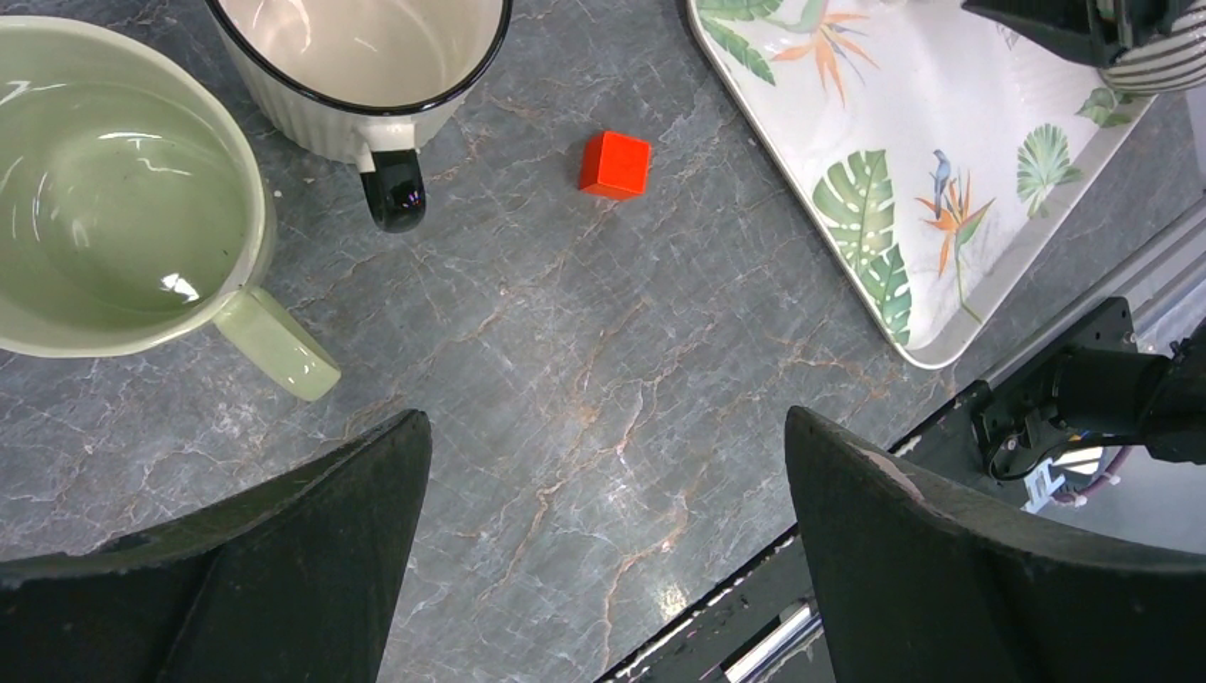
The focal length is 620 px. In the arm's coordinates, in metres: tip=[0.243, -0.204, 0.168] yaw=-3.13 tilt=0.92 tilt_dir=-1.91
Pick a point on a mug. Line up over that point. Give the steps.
Mug: pixel (135, 207)
Going straight down, the gripper lands at: (472, 371)
Gap right in the image ≈ -0.129 m
Gap up in the image ≈ 0.070 m
Image right, in the arm's axes = (cos(yaw), sin(yaw)) = (cos(-3.13), sin(-3.13)) = (-1.000, -0.012)
Image up, in the arm's axes = (-sin(yaw), cos(yaw)) = (0.012, -1.000)
Move = gap right × image right + gap up × image up = -0.129 × (-1.000, -0.012) + 0.070 × (0.012, -1.000) = (0.130, -0.068) m
New position = tip + move = (0.243, -0.204) + (0.130, -0.068) = (0.373, -0.272) m
Length of the move = √(0.130² + (-0.068)²) = 0.147 m
Already lined up (within 0.02 m)? 0.147 ≥ 0.02, so no
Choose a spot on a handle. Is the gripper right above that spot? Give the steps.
Handle: pixel (253, 320)
Going straight down, the gripper lands at: (472, 371)
Gap right in the image ≈ -0.083 m
Gap up in the image ≈ 0.025 m
Image right, in the arm's axes = (cos(yaw), sin(yaw)) = (cos(-3.13), sin(-3.13)) = (-1.000, -0.012)
Image up, in the arm's axes = (-sin(yaw), cos(yaw)) = (0.012, -1.000)
Move = gap right × image right + gap up × image up = -0.083 × (-1.000, -0.012) + 0.025 × (0.012, -1.000) = (0.083, -0.024) m
New position = tip + move = (0.243, -0.204) + (0.083, -0.024) = (0.326, -0.228) m
Length of the move = √(0.083² + (-0.024)²) = 0.086 m
Lined up (within 0.02 m)? 0.086 ≥ 0.02, so no
